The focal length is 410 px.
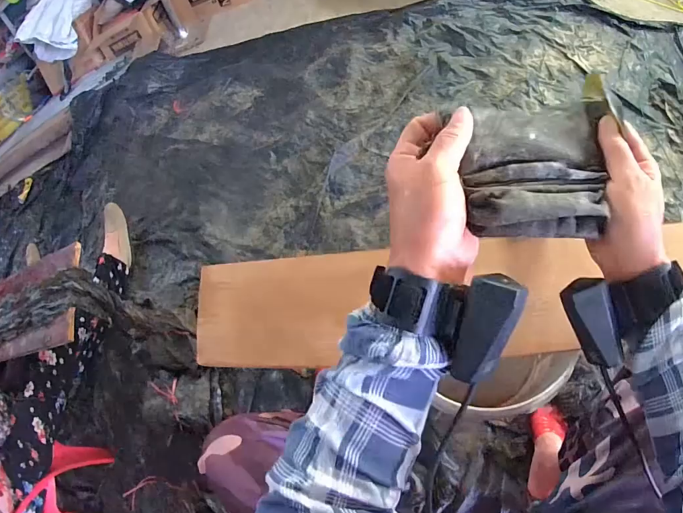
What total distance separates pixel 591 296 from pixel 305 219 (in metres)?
0.930

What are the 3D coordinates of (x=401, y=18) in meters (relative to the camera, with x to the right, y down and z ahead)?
(0.199, -0.961, 1.432)

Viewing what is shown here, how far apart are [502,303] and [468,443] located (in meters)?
0.702

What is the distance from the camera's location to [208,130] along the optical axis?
1.417 metres

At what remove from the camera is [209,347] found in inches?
23.94

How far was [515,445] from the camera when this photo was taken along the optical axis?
0.761 meters

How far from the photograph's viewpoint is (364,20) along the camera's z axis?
59.37 inches

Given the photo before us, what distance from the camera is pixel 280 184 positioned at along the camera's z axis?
1199 mm

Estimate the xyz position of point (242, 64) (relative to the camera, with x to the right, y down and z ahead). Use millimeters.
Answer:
(-449, -793, 1547)

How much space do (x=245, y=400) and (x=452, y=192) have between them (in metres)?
0.865

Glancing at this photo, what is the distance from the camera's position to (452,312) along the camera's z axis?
0.249 metres

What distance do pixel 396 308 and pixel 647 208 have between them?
18.9 cm

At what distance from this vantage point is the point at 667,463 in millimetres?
218

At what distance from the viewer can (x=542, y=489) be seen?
0.623 meters

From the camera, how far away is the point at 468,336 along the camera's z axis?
238mm

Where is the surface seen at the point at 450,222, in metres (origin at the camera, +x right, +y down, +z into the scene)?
(0.068, -0.022, 0.248)
